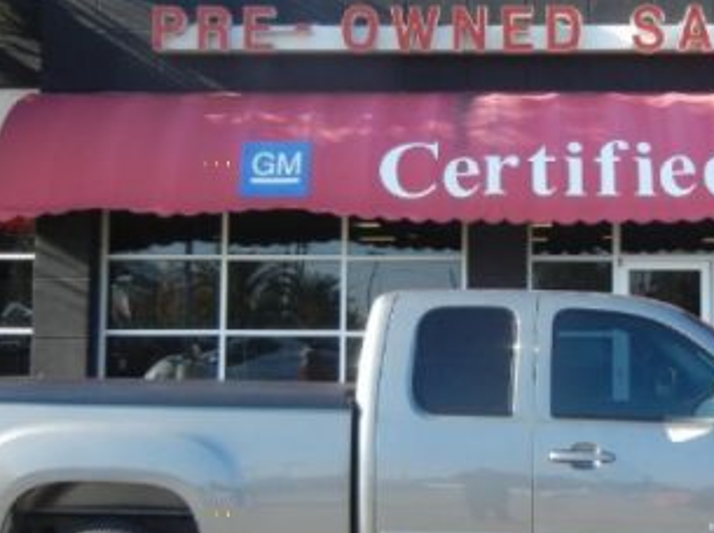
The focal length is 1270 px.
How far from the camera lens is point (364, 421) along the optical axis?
20.3ft

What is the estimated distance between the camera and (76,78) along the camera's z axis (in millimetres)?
14389

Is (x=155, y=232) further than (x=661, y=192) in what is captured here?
Yes

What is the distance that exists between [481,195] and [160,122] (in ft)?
11.5

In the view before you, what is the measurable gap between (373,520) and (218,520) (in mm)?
748

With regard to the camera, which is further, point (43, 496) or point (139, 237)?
point (139, 237)

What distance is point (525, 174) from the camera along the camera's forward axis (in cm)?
1243

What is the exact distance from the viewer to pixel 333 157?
1277 cm

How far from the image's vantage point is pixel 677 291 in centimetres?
1366

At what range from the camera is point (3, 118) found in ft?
47.5

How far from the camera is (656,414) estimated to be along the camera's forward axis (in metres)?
6.09

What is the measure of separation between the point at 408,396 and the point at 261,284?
8.14 m

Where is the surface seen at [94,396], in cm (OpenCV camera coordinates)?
(-129, 64, 645)

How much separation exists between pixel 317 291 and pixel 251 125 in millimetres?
2073

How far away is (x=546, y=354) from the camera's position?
20.5 feet

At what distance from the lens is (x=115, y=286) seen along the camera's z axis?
14470mm

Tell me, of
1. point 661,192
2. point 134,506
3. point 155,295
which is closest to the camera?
point 134,506

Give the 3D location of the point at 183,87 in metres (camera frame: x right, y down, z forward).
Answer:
(-1.90, -1.99, 14.29)

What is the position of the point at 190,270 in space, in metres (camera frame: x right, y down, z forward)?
(-1.83, 0.04, 14.38)

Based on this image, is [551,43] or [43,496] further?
[551,43]

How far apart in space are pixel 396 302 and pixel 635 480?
4.95ft

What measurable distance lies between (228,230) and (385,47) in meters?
2.67

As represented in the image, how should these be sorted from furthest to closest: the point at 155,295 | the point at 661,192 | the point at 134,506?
the point at 155,295 → the point at 661,192 → the point at 134,506
